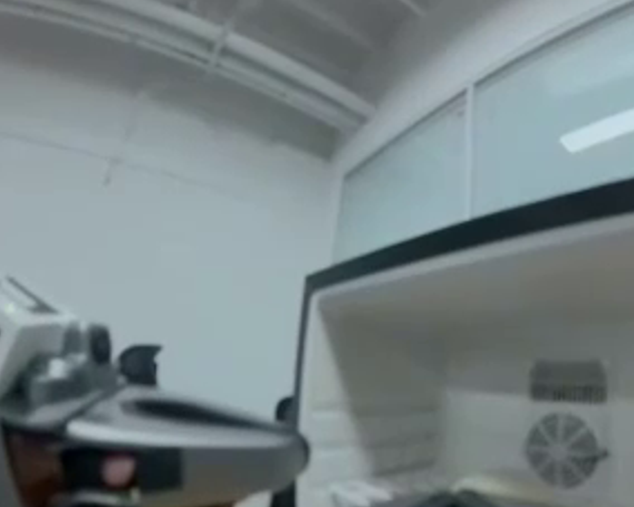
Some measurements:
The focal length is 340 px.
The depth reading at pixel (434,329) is 0.37 meters.
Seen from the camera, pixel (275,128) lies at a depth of 2.48 meters.
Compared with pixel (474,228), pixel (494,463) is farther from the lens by 0.11 meters.
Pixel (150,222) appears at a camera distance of 1.96 meters.
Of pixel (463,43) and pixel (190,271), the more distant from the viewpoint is pixel (190,271).
